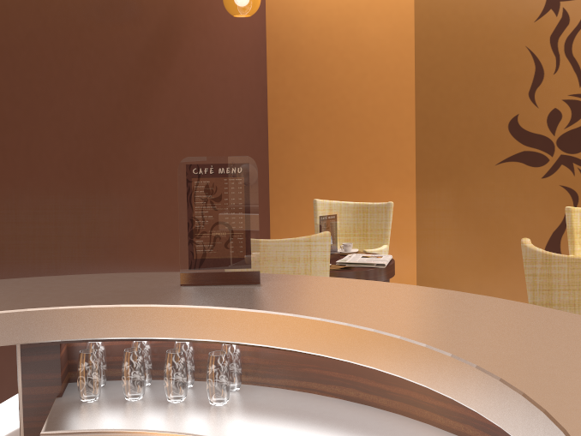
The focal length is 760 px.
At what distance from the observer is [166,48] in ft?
19.5

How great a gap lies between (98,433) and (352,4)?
5.52 meters

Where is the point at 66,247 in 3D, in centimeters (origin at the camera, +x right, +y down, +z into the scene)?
(-144, 19, 490)

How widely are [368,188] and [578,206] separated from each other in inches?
71.2

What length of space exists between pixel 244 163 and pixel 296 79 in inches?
192

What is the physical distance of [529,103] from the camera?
6.15 m

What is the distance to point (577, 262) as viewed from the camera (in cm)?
354

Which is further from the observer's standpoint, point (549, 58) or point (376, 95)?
point (376, 95)

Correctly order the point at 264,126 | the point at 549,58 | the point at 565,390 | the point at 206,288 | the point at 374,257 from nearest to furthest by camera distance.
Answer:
the point at 565,390, the point at 206,288, the point at 374,257, the point at 549,58, the point at 264,126

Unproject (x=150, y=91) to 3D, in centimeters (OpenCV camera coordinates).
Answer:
(-107, -97, 576)

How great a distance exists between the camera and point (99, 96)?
520cm

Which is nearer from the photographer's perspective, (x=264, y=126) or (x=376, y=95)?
(x=376, y=95)

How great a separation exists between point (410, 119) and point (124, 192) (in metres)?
2.63

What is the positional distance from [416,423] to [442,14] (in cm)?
504

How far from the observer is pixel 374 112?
6.82m

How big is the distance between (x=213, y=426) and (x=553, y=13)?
505 centimetres

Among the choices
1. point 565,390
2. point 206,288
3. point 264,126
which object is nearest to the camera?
point 565,390

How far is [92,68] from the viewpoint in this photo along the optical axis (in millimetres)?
5110

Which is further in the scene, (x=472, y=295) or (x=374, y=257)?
(x=374, y=257)

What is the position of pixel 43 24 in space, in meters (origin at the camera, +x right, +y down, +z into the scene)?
(-1.51, -1.19, 4.59)

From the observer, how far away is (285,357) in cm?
229

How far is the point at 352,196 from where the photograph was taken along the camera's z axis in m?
7.02

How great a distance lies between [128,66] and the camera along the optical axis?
18.1 ft
